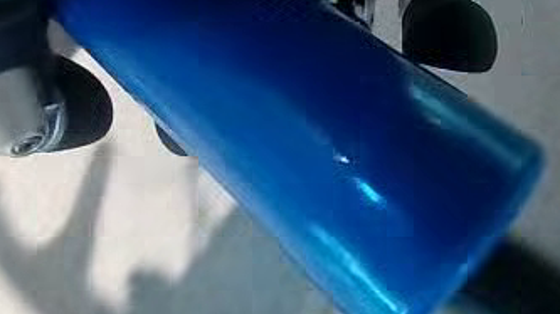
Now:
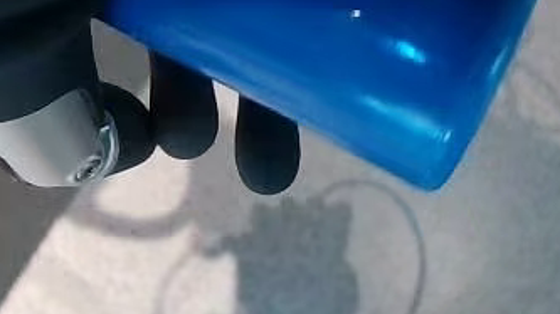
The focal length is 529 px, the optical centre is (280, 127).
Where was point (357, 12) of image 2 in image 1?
moved
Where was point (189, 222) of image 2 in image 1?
hidden
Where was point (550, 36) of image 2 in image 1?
out of view
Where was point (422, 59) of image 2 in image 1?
moved
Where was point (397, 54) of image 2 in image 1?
moved
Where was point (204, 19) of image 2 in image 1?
moved
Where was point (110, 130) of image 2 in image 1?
on the gripper
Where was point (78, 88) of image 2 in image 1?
on the gripper
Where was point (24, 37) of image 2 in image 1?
on the gripper
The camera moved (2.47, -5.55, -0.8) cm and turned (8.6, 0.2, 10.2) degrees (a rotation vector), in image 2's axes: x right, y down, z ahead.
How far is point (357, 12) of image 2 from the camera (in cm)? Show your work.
Match in image 1: it moved, so can't triangulate
Estimated depth ≈ 7.2 cm
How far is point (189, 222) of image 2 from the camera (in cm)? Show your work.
Match in image 1: hidden, so can't triangulate
Estimated depth ≈ 45.0 cm
